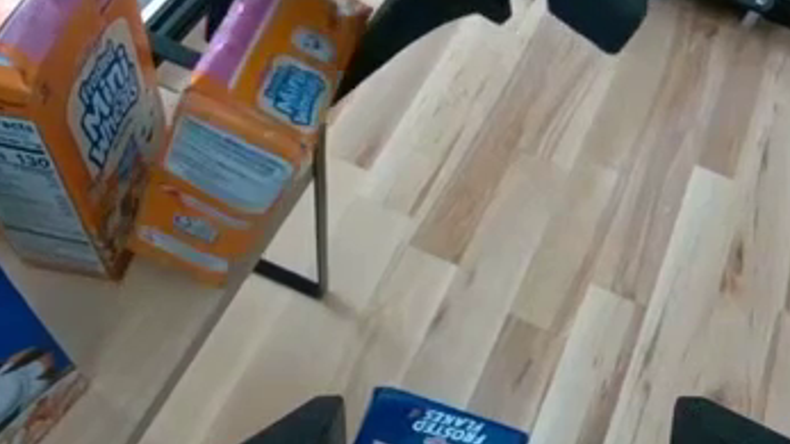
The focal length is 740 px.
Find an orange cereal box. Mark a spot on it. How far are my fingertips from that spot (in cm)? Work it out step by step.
Where the fingertips would meet: pixel (519, 433), depth ≈ 11.0 cm
Orange cereal box: pixel (276, 58), depth ≈ 24.3 cm
Ahead = object depth - fingertip depth = 24.3 - 11.0 = 13.3 cm
Right of the fingertips ≈ -6.8 cm
Down from the fingertips ≈ -10.0 cm
Total distance = √(ahead² + right² + down²) = √(13.3² + (-6.8)² + (-10.0)²) = 18.0 cm
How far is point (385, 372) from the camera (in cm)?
47.0
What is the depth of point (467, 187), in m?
0.55
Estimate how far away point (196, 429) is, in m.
0.44
